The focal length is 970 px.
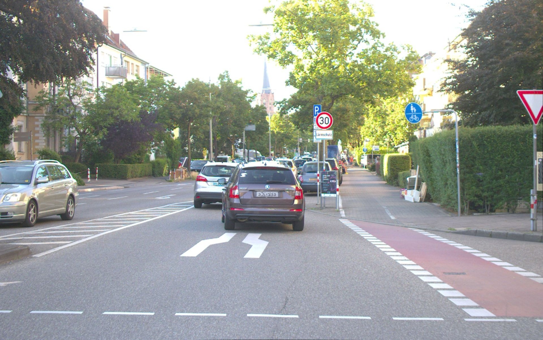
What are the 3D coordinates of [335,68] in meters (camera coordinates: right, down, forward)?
(3.07, -4.51, 44.90)

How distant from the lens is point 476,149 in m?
26.8

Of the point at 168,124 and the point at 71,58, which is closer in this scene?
the point at 71,58

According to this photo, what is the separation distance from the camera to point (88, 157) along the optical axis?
70605 millimetres

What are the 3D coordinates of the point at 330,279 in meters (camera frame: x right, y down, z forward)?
(0.81, 1.49, 12.88)

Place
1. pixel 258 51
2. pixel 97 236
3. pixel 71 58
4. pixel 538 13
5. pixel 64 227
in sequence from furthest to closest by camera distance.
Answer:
pixel 258 51 → pixel 71 58 → pixel 538 13 → pixel 64 227 → pixel 97 236

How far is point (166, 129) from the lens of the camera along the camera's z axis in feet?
232

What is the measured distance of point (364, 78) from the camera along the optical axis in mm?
43546

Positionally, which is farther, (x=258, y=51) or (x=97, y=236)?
(x=258, y=51)

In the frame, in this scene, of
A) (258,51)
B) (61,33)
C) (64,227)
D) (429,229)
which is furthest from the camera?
(258,51)

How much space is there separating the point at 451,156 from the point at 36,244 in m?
15.3

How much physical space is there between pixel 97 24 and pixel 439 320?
39.6 meters

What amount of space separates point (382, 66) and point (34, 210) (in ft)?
94.6

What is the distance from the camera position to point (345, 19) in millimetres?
43756

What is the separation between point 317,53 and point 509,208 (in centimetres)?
2288

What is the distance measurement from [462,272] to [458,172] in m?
13.8

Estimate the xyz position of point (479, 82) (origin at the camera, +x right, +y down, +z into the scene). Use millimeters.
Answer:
(8170, -3264, 37761)

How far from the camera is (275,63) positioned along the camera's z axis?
50.5 metres

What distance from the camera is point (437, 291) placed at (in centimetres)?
1180

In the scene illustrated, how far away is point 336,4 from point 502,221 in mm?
22795

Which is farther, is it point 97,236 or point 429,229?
point 429,229

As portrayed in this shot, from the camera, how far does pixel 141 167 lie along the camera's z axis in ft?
232

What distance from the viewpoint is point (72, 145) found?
68616 millimetres
